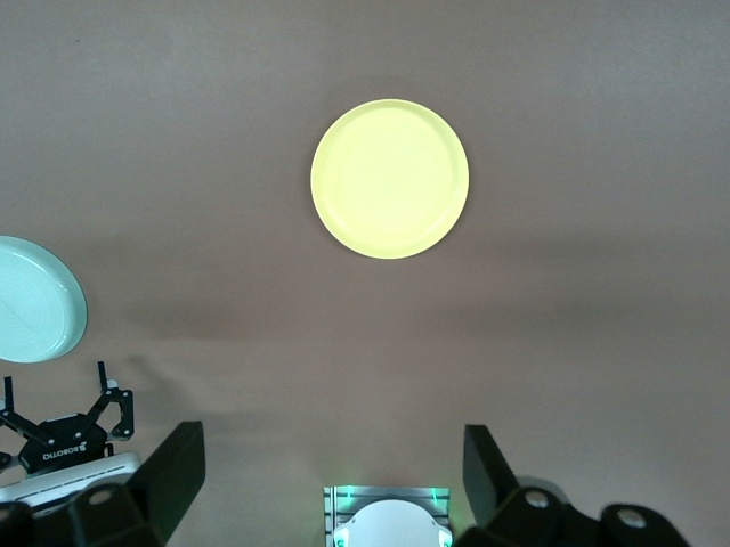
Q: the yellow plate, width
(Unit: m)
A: about 0.183 m
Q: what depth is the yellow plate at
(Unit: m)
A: about 0.522 m
